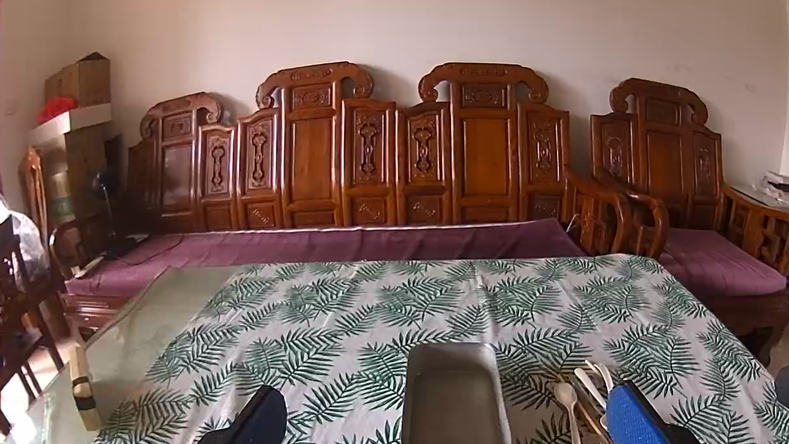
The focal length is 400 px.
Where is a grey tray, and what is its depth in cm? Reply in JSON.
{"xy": [455, 432], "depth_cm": 47.9}
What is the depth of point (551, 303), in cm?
77.6
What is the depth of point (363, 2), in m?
1.33
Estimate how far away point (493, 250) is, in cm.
131.0
